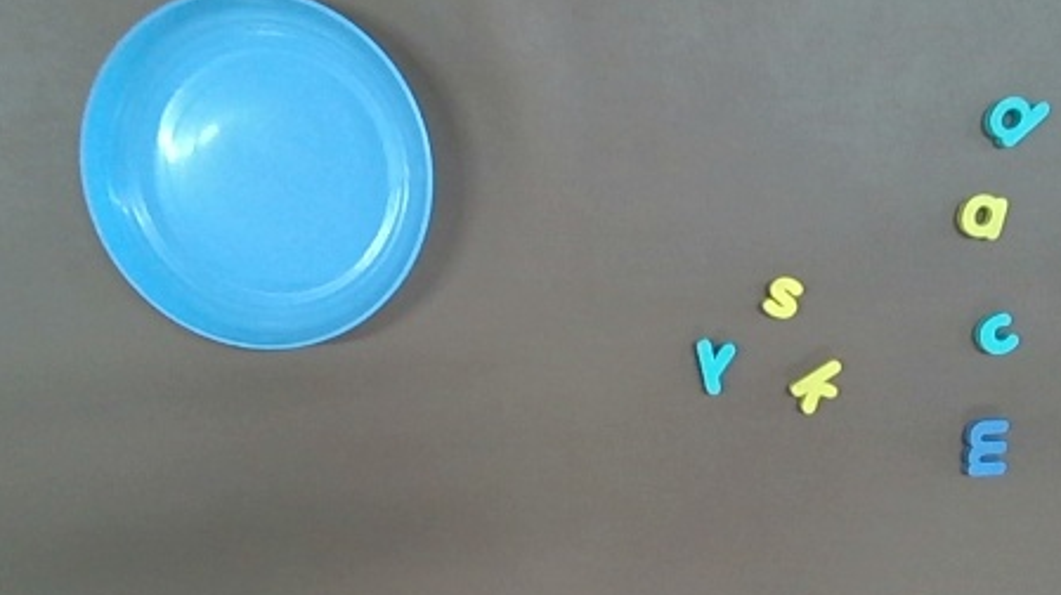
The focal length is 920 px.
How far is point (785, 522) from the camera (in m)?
0.592
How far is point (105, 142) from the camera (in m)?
0.510
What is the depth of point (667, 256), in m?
0.546
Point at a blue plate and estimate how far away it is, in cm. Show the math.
Position in the image: (256, 159)
Opposite edges: (81, 167), (431, 167)
Apparent size = 431 - 81 = 350 px
True size ≈ 19.6 cm
Distance from the camera = focal length · true size / apparent size = 920 · 19.6 / 350 = 51.5 cm
